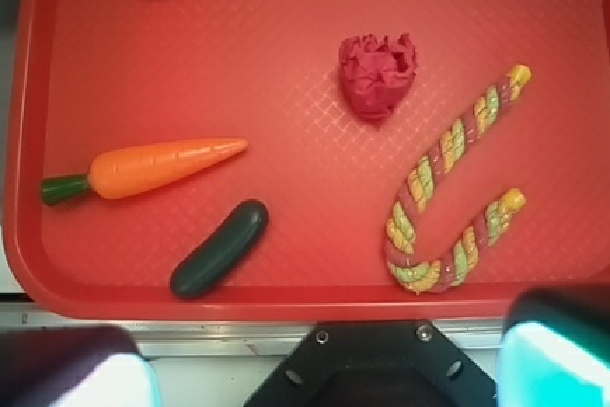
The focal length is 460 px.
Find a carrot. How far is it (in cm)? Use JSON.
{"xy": [145, 170], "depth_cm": 26.8}
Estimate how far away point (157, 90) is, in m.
0.291
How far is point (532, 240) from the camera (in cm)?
28.4
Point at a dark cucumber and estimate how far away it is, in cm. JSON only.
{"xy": [219, 247], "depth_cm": 26.1}
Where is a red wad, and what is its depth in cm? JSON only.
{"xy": [377, 75], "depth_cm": 26.4}
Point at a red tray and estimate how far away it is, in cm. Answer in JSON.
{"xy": [328, 296], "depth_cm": 27.0}
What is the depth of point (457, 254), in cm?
27.1
